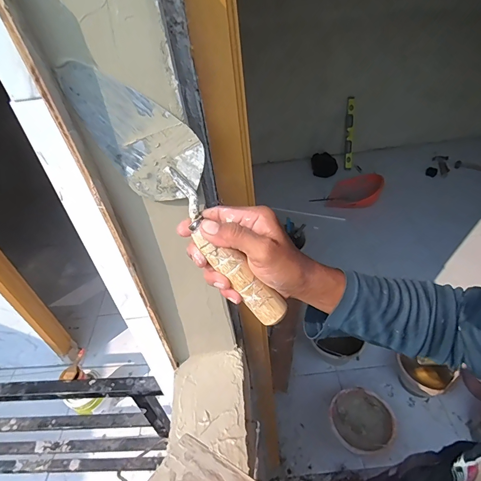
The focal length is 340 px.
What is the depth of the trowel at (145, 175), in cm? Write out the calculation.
Endpoints: (55, 68), (286, 309)
Real size ≈ 34.1 cm
Size in the image = √((286 − 55)² + (309 − 68)²) = 334 px
Depth = focal length × real size ÷ size in the image = 340 × 34.1 ÷ 334 = 34.7 cm
